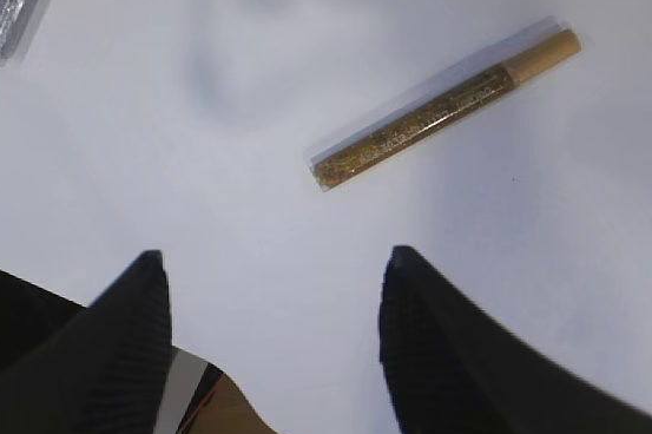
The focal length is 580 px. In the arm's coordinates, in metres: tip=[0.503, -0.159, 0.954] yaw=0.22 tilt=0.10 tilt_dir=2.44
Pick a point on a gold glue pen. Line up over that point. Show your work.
Gold glue pen: at (480, 91)
Going straight down, the gripper lands at: (286, 81)
Offset right in the picture ≈ 0.087 m
Offset up in the picture ≈ -0.001 m
Picture right, in the arm's axes = (cos(yaw), sin(yaw)) = (cos(0.22), sin(0.22)) = (0.976, 0.218)
Picture up, in the arm's axes = (-sin(yaw), cos(yaw)) = (-0.218, 0.976)
Move = offset right * picture right + offset up * picture up = 0.087 * (0.976, 0.218) + (-0.001) * (-0.218, 0.976) = (0.085, 0.018) m
New position = tip + move = (0.503, -0.159) + (0.085, 0.018) = (0.588, -0.141) m
Distance to move = sqrt(0.085^2 + 0.018^2) = 0.087 m
Lined up before moving (within 0.02 m)? 0.087 >= 0.02, so no
